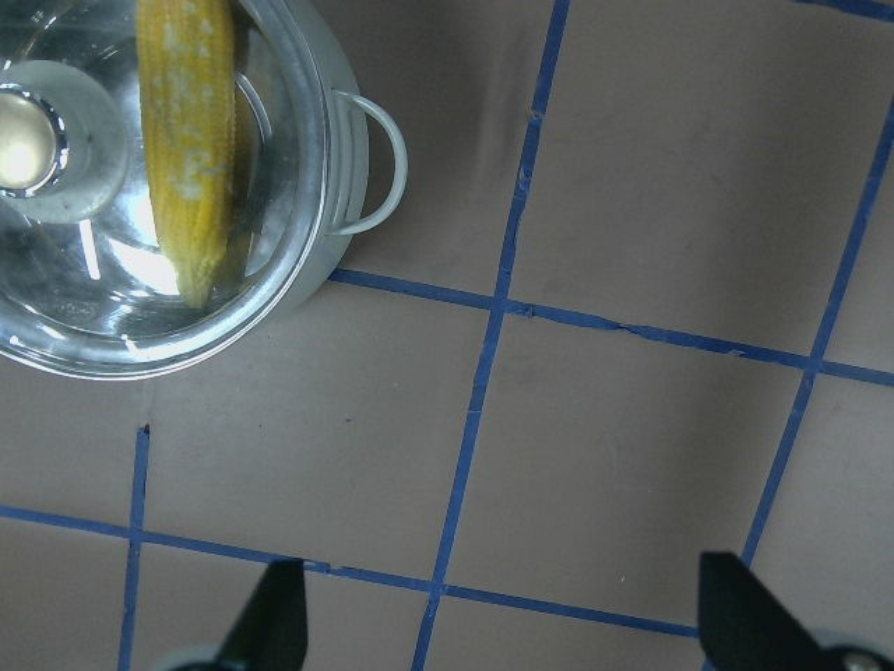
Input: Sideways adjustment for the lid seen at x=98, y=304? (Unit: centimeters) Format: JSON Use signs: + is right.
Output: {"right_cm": -21}
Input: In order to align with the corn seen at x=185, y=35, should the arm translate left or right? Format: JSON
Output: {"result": "left"}
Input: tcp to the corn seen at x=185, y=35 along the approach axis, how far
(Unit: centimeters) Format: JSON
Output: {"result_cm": 20}
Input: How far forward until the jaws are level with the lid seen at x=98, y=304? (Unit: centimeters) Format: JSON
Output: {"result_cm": 21}
